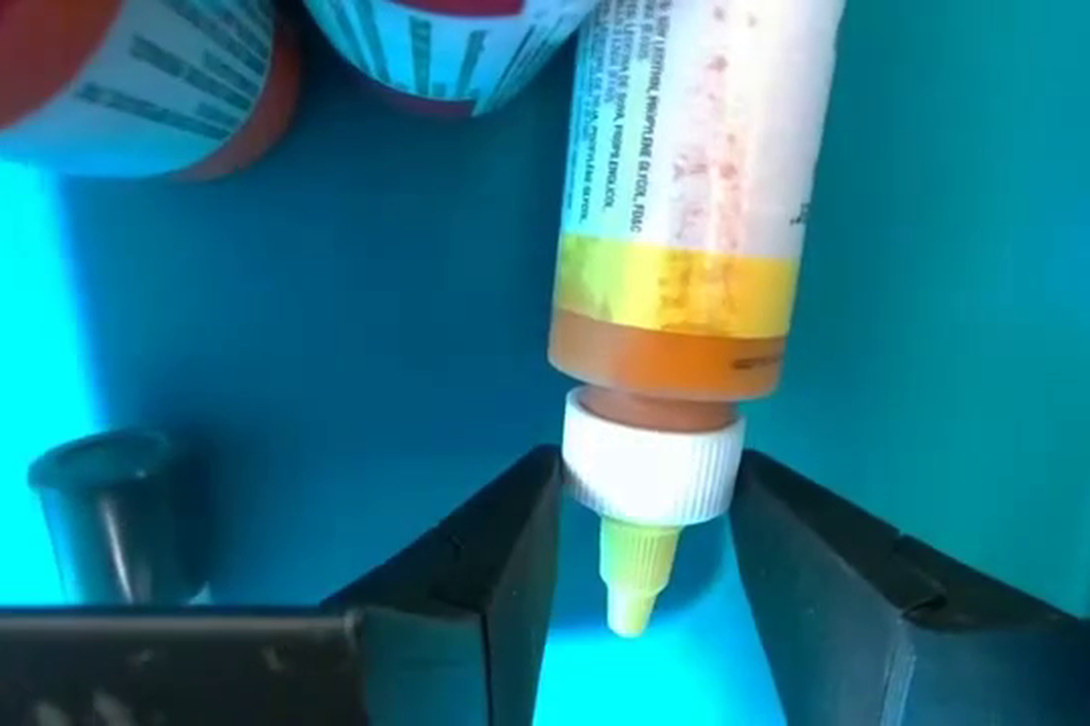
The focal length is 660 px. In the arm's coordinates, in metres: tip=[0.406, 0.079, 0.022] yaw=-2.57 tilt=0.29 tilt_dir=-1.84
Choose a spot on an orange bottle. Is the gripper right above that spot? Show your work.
Orange bottle: pixel (685, 222)
Going straight down, the gripper lands at: (658, 482)
Offset right in the picture ≈ -0.006 m (measured in the arm's xy plane; from this camera angle, the point appears right of the landing spot)
Offset up in the picture ≈ 0.041 m
Picture right, in the arm's axes = (cos(yaw), sin(yaw)) = (cos(-2.57), sin(-2.57)) = (-0.841, -0.541)
Picture up, in the arm's axes = (-sin(yaw), cos(yaw)) = (0.541, -0.841)
Move = offset right × picture right + offset up × picture up = -0.006 × (-0.841, -0.541) + 0.041 × (0.541, -0.841) = (0.027, -0.031) m
Target = tip + move = (0.406, 0.079) + (0.027, -0.031) = (0.433, 0.048) m
Distance to move = √(0.027² + (-0.031)²) = 0.041 m
Lined up (within 0.02 m)? 0.041 ≥ 0.02, so no
